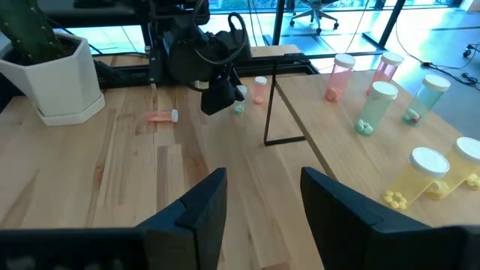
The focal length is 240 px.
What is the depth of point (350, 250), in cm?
6.7
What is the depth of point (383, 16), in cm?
369.3
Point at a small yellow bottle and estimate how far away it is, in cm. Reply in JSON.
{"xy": [463, 154], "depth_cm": 19.8}
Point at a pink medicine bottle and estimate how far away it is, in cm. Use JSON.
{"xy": [343, 60], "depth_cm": 30.6}
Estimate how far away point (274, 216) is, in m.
0.372
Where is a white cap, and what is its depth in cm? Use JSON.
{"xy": [427, 160], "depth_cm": 18.7}
